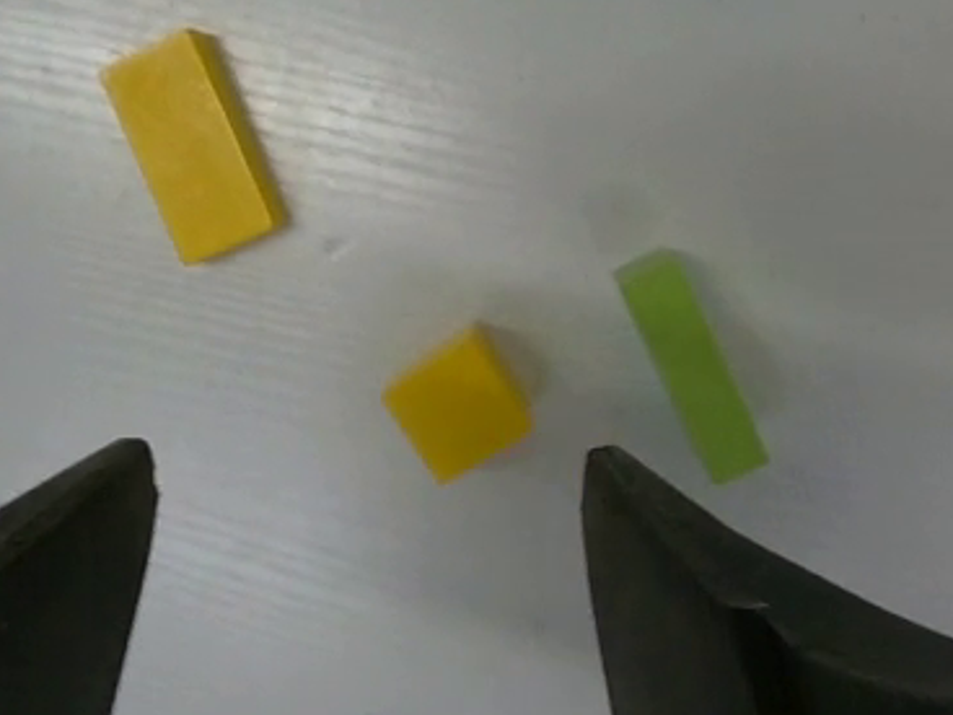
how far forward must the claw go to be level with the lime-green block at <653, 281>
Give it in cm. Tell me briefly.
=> The lime-green block at <653, 281>: 6.8 cm.
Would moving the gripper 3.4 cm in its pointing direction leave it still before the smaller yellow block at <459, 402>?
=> Yes.
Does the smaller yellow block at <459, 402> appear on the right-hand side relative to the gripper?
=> Yes.
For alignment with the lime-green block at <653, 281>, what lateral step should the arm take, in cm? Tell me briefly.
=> 5.9 cm to the right, approximately.
